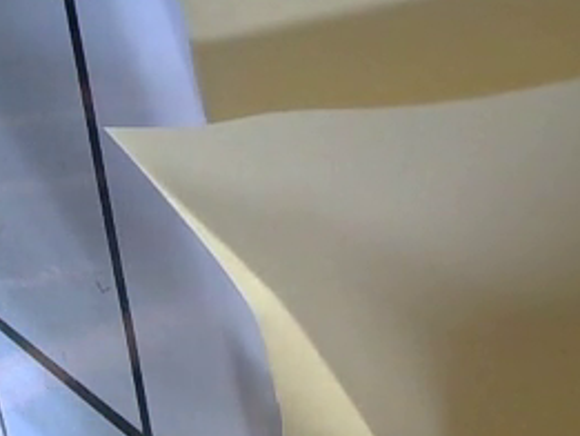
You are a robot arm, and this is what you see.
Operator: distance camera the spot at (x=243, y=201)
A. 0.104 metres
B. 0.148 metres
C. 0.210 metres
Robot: A. 0.104 metres
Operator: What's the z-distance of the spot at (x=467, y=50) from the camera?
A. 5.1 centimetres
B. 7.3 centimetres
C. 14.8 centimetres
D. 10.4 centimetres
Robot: B. 7.3 centimetres
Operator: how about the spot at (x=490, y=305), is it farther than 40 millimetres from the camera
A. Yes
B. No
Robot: A. Yes
